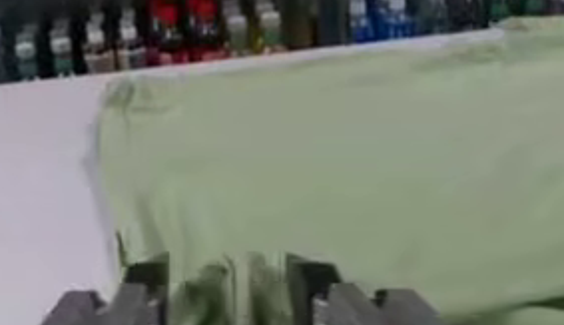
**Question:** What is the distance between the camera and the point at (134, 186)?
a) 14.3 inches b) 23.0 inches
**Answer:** a)

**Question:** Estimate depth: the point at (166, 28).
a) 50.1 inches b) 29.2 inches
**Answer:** a)

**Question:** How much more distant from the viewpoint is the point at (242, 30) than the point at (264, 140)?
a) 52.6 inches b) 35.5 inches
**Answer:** b)

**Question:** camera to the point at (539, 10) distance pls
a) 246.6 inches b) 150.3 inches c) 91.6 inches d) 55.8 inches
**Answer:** d)

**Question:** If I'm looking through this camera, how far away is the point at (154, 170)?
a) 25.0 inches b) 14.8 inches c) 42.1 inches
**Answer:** b)

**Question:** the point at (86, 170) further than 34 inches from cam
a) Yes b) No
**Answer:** b)

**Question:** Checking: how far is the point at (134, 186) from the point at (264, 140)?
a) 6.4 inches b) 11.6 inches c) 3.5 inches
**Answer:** c)

